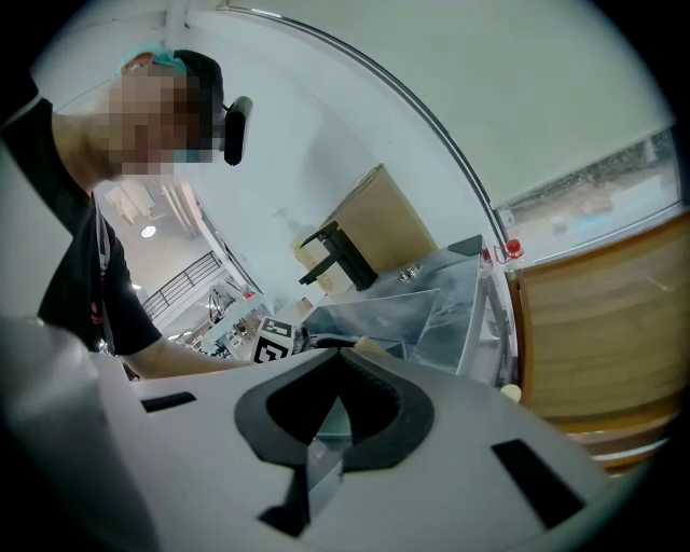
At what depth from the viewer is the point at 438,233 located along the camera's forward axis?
11.28 inches

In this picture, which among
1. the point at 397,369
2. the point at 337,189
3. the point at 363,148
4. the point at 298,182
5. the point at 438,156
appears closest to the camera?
the point at 397,369

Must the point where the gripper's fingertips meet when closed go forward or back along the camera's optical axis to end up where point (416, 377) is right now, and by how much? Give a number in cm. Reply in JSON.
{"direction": "back", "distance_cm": 4.0}

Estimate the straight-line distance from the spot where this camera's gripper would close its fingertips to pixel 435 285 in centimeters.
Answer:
17.1

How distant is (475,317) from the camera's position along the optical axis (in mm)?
132

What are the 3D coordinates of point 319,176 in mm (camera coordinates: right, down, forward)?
(-65, -269, 422)

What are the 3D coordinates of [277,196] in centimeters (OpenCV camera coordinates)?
(-27.0, -30.8, 61.5)

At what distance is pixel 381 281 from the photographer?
354 millimetres

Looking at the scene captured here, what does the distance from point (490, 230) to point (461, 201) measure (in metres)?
0.072

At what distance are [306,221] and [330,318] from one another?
361 millimetres

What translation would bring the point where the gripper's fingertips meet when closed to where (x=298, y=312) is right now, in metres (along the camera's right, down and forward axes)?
(-0.359, 0.285, 1.184)

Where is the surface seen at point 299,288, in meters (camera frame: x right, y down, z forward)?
(-0.301, 0.120, 1.101)

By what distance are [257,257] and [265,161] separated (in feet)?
3.307

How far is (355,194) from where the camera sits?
1.170 feet

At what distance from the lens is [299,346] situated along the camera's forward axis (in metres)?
0.263

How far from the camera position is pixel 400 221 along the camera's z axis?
1.045 feet

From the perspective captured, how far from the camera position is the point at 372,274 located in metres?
0.379

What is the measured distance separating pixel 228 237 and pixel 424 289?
228.3 centimetres

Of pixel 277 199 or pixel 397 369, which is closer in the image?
pixel 397 369

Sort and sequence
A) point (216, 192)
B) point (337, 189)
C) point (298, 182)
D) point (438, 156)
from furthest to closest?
point (216, 192) > point (298, 182) > point (337, 189) > point (438, 156)

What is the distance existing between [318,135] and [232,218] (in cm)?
126.9

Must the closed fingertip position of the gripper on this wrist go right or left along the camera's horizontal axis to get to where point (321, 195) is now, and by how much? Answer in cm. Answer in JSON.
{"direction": "left", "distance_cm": 5.6}

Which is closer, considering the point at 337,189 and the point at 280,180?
the point at 337,189

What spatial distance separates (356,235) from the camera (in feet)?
1.398

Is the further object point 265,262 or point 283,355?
point 265,262

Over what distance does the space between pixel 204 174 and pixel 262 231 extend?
3.629 ft

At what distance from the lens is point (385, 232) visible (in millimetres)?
360
